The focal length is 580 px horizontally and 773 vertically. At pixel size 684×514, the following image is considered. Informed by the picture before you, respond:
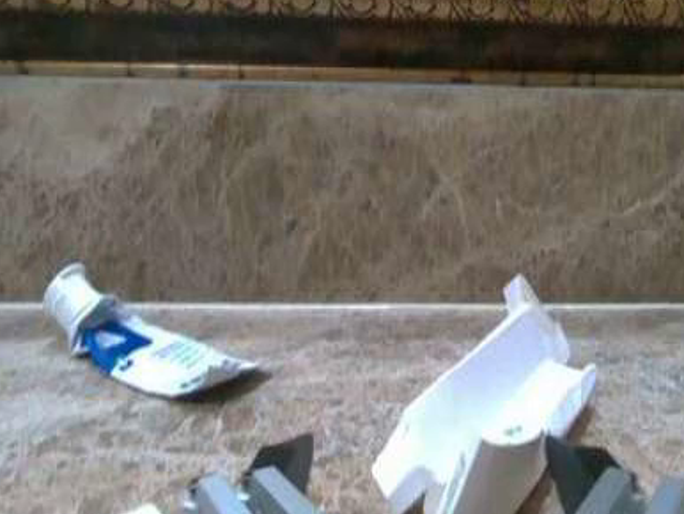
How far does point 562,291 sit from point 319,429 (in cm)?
22.0

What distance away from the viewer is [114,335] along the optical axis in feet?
1.214

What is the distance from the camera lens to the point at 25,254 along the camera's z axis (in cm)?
43.0

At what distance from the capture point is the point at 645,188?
401 mm

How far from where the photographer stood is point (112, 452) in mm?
285

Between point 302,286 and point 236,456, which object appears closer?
point 236,456

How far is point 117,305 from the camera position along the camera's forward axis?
0.389 metres

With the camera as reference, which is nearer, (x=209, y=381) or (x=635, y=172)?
(x=209, y=381)

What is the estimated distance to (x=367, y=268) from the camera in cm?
42.1

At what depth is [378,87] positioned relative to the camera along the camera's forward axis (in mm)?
397

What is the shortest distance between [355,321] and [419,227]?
0.224 feet

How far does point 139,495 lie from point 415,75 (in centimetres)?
26.0

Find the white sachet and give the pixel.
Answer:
(482, 413)

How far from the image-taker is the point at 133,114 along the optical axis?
0.409 meters

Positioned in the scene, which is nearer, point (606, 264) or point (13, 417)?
point (13, 417)

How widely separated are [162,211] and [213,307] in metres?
0.062

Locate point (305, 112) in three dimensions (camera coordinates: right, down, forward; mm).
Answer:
(-24, -74, 403)

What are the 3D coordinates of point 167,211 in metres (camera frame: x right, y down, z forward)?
(-0.121, -0.024, 0.420)
